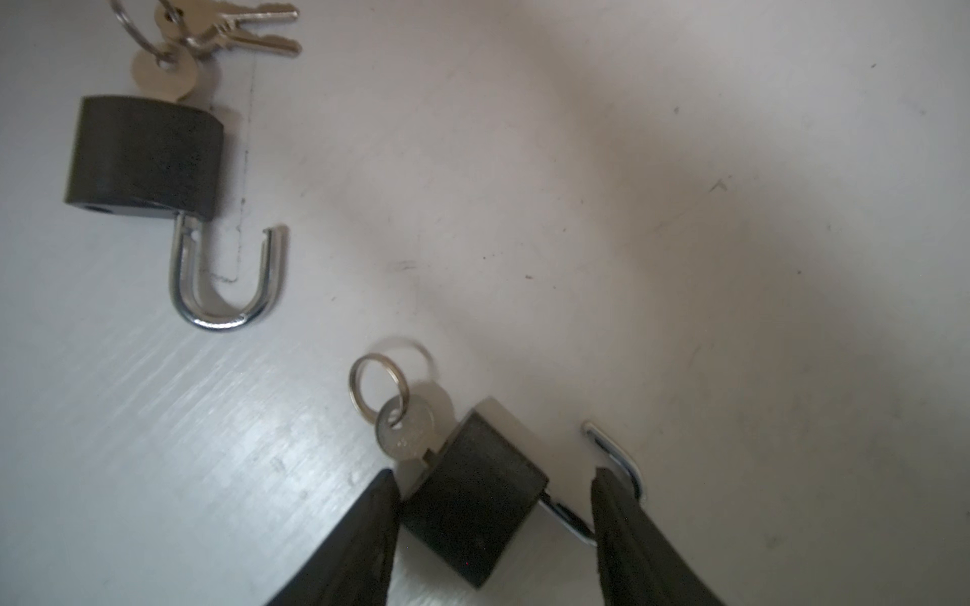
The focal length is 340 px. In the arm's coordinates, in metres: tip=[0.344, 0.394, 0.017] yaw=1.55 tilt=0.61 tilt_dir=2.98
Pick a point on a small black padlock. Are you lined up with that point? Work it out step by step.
Small black padlock: pixel (476, 493)
Where the gripper would land, going straight down: (493, 488)
Offset right in the picture ≈ -0.005 m
Offset up in the picture ≈ -0.001 m
Picture right, in the arm's axes = (cos(yaw), sin(yaw)) = (cos(1.55), sin(1.55)) = (0.021, 1.000)
Picture up, in the arm's axes = (-sin(yaw), cos(yaw)) = (-1.000, 0.021)
Move = offset right × picture right + offset up × picture up = -0.005 × (0.021, 1.000) + (-0.001) × (-1.000, 0.021) = (0.001, -0.005) m
Goal = tip + move = (0.344, 0.394) + (0.001, -0.005) = (0.345, 0.389) m
Distance to move = √(0.001² + (-0.005)²) = 0.005 m
Lined up (within 0.02 m)? 0.005 < 0.02, so yes
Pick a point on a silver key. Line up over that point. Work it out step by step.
Silver key: pixel (405, 430)
Where the gripper would land, going straight down: (493, 488)
Offset right in the picture ≈ -0.026 m
Offset up in the picture ≈ 0.013 m
Picture right, in the arm's axes = (cos(yaw), sin(yaw)) = (cos(1.55), sin(1.55)) = (0.021, 1.000)
Picture up, in the arm's axes = (-sin(yaw), cos(yaw)) = (-1.000, 0.021)
Move = offset right × picture right + offset up × picture up = -0.026 × (0.021, 1.000) + 0.013 × (-1.000, 0.021) = (-0.014, -0.026) m
Goal = tip + move = (0.344, 0.394) + (-0.014, -0.026) = (0.330, 0.368) m
Distance to move = √((-0.014)² + (-0.026)²) = 0.030 m
Lined up to begin with (within 0.02 m)? 0.030 ≥ 0.02, so no
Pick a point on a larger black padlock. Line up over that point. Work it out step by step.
Larger black padlock: pixel (142, 155)
Where the gripper would land, going straight down: (493, 488)
Offset right in the picture ≈ -0.097 m
Offset up in the picture ≈ 0.084 m
Picture right, in the arm's axes = (cos(yaw), sin(yaw)) = (cos(1.55), sin(1.55)) = (0.021, 1.000)
Picture up, in the arm's axes = (-sin(yaw), cos(yaw)) = (-1.000, 0.021)
Move = offset right × picture right + offset up × picture up = -0.097 × (0.021, 1.000) + 0.084 × (-1.000, 0.021) = (-0.086, -0.095) m
Goal = tip + move = (0.344, 0.394) + (-0.086, -0.095) = (0.258, 0.299) m
Distance to move = √((-0.086)² + (-0.095)²) = 0.128 m
Lined up to begin with (within 0.02 m)? 0.128 ≥ 0.02, so no
